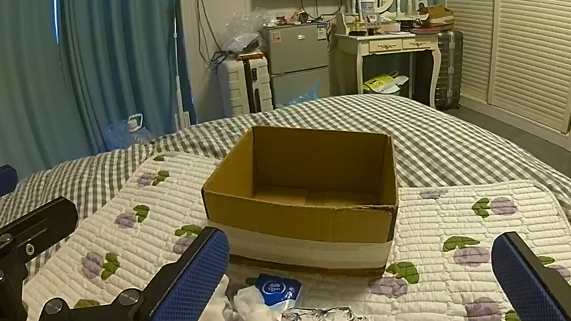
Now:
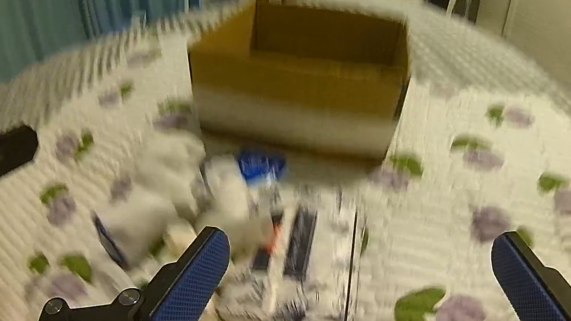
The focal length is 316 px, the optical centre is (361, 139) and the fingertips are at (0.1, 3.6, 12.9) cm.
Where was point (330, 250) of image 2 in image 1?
out of view
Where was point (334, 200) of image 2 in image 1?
[345, 319]
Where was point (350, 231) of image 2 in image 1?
out of view
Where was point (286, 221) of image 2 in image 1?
out of view
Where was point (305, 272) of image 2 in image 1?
out of view
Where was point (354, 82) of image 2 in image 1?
[351, 212]
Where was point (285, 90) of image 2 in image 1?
[291, 226]
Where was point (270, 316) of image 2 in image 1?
out of view
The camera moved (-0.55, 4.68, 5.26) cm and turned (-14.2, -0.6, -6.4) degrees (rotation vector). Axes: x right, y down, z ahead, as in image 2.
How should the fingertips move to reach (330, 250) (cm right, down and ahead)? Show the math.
Match in image 1: out of view, so can't triangulate
Estimated depth ≈ 19.2 cm
Right of the camera ≈ -2.0 cm
Down from the camera ≈ 7.1 cm
From the fingertips = (right, down, depth) − fingertips = (-2.0, 7.1, 19.2) − (0.1, 3.6, 12.9) = (-2.1, 3.5, 6.3) cm
Between the fingers? no
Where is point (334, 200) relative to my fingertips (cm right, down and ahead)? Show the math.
Match in image 1: (345, 319)
Lens distortion: too large to triangulate
Estimated depth ≈ 22.6 cm
Right of the camera = (x − centre x) × depth / focal length = (334 − 361) × 22.6 / 316 = -1.9 cm
Down from the camera = (y − centre y) × depth / focal length = (200 − 139) × 22.6 / 316 = 4.4 cm
From the fingertips = (right, down, depth) − fingertips = (-1.9, 4.4, 22.6) − (0.1, 3.6, 12.9) = (-2.0, 0.8, 9.7) cm
Between the fingers? no
